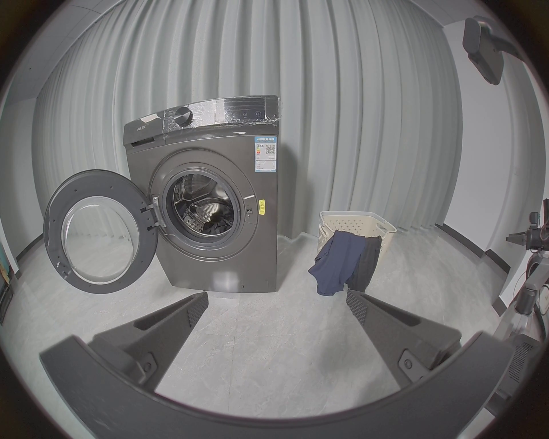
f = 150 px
- Is the camera more than 50 cm away from pixel [198, 198]?
- yep
- Is the camera more than 40 cm away from pixel [374, 127]?
- yep
- Is the camera more than 15 cm away from pixel [376, 303]?
- nope
- Is the camera more than 40 cm away from pixel [338, 212]?
- yep
